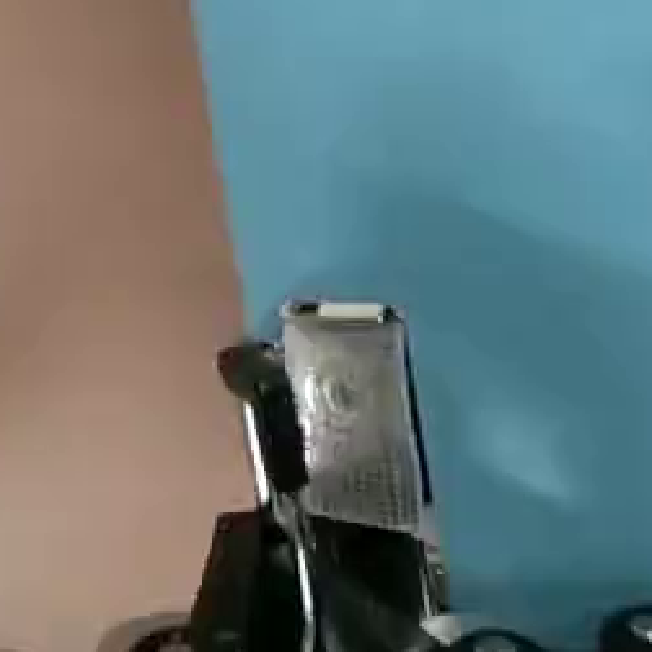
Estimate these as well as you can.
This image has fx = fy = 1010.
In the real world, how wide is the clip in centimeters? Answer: Edge to edge, the clip spans 1.5 centimetres.
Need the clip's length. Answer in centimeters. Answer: The length of the clip is about 2.8 centimetres.
